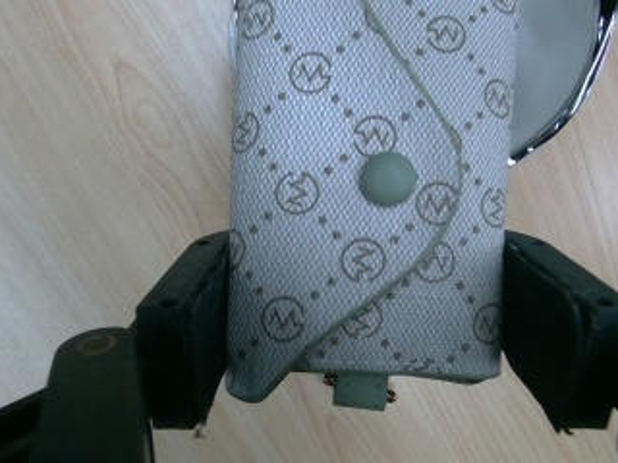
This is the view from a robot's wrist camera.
Operator: Find the depth of pixel <514, 143>.
Robot: Close to 148 mm.
Operator: Depth to pixel <24, 423>, please.
Robot: 64 mm.
Operator: Estimate the camera's range to pixel <526, 220>.
Robot: 251 mm, roughly.
